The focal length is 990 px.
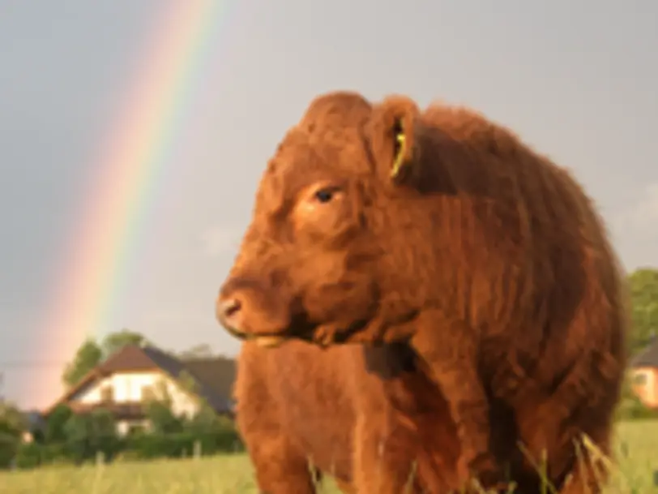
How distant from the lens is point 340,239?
344 cm

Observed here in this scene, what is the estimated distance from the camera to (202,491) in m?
5.16

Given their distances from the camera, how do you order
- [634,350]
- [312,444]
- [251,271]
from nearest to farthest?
[251,271], [634,350], [312,444]

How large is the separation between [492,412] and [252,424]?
8.24ft

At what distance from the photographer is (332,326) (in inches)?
135

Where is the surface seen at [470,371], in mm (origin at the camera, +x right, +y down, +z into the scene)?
(512, 451, 3570)

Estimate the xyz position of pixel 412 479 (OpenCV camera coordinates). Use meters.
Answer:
(0.30, 0.84, 3.57)

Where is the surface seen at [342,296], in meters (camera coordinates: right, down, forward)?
(0.05, 0.17, 3.40)

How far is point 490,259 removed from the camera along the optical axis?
356 centimetres

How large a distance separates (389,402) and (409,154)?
953mm

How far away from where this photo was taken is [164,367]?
2534 inches

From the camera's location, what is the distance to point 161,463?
59.7ft

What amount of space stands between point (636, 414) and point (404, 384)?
115 feet

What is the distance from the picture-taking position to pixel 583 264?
380cm

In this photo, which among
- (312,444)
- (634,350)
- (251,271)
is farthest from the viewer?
(312,444)

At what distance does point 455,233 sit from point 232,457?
18210 millimetres

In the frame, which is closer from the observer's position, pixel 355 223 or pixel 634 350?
pixel 355 223

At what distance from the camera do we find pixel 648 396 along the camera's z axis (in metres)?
66.3

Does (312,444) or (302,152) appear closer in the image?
(302,152)

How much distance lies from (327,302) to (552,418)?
38.3 inches

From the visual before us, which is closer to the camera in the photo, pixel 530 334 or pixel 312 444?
pixel 530 334

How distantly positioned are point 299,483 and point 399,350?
2366 mm

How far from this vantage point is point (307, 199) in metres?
3.48
